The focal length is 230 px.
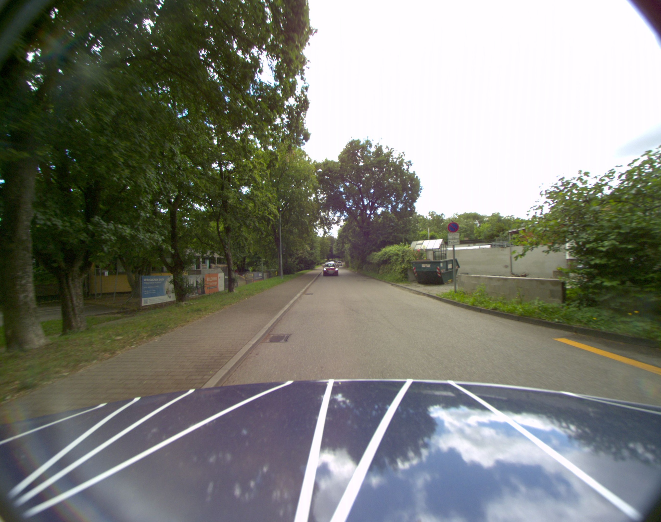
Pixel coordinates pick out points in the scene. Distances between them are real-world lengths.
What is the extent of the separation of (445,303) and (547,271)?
10681mm

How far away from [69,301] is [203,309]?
301 centimetres

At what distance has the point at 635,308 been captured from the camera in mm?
4368

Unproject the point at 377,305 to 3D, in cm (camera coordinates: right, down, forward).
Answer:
(177, 161, 895)

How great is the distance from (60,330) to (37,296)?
47.7 feet

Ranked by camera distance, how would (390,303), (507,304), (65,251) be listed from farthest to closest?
(390,303)
(507,304)
(65,251)

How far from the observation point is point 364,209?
34.7m

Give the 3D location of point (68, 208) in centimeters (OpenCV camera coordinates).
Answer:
(-555, -117, 490)

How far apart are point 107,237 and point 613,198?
1087 centimetres

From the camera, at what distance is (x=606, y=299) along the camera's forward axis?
15.8 feet

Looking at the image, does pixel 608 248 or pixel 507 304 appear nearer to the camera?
pixel 608 248

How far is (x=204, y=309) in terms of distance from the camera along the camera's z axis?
761cm

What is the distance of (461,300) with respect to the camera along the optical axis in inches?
320

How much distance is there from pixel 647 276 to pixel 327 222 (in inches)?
1089

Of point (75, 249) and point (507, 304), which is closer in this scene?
point (75, 249)

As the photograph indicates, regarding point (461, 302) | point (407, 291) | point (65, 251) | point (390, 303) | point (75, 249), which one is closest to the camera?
point (65, 251)

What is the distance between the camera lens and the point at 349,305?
8.95 metres

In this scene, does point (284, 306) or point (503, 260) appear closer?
point (284, 306)

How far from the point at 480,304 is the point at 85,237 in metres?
10.0

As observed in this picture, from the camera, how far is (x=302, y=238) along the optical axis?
1111 inches

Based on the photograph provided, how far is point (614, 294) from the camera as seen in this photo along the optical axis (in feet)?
14.9

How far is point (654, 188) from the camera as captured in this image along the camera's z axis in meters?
4.89

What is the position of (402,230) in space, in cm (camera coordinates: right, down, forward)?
(878, -414, 2900)
